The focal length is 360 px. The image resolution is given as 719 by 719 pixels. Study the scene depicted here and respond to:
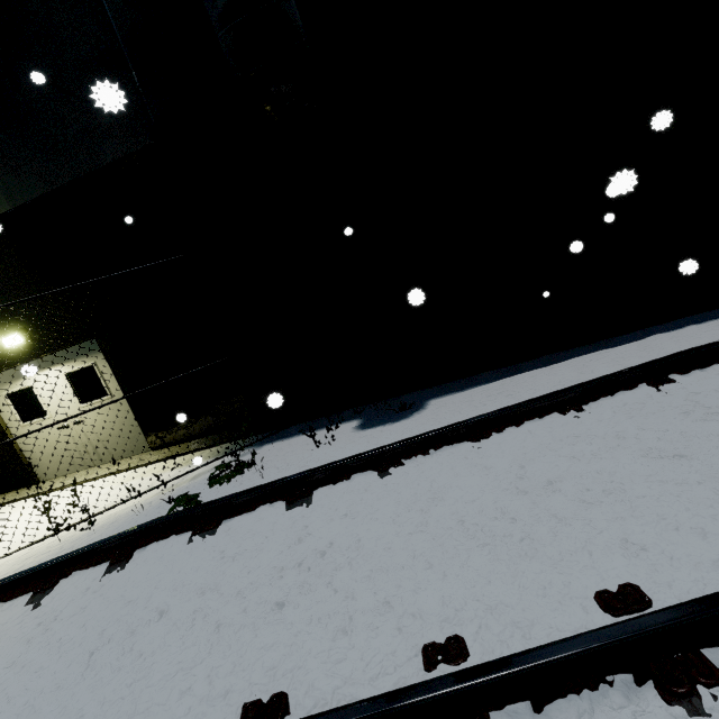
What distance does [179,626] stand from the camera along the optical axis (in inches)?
93.1

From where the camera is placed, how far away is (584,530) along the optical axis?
2.06 meters

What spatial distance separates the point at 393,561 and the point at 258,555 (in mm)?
1148

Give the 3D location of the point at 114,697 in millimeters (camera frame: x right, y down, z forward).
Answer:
(-1371, 1885, 2008)

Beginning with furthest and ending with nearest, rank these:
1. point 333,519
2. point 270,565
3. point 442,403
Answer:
point 442,403
point 333,519
point 270,565

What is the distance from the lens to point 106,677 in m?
2.17

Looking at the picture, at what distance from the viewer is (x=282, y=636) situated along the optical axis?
202cm

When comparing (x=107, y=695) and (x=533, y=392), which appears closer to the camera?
(x=107, y=695)

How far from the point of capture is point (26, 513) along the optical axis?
6.46 meters

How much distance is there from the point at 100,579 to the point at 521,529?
3548 mm

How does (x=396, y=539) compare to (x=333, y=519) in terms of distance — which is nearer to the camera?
(x=396, y=539)

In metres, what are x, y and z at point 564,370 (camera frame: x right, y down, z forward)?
(2.48, 0.13, 4.36)

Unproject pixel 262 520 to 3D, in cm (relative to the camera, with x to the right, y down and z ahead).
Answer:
(-87, 145, 323)

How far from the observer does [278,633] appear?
6.79 feet

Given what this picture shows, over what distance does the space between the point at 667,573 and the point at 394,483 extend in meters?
1.84

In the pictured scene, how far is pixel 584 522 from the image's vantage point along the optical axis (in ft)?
6.96

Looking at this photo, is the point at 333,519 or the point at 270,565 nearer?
the point at 270,565

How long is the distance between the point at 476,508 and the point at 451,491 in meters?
0.29

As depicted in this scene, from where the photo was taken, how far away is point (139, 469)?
677cm

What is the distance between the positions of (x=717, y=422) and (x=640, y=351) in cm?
179

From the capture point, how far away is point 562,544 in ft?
6.66

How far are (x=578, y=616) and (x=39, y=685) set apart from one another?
321 cm

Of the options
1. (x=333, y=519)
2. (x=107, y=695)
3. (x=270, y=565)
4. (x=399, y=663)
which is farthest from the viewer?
(x=333, y=519)
